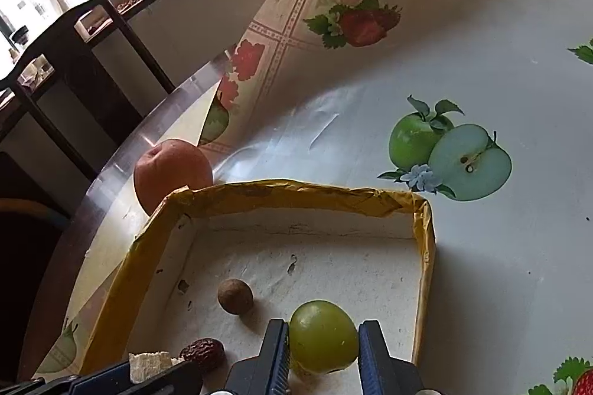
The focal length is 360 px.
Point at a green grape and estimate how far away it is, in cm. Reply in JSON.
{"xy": [323, 337], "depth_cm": 11.4}
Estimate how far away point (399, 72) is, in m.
0.28
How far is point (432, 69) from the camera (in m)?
0.27
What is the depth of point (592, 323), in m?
0.15
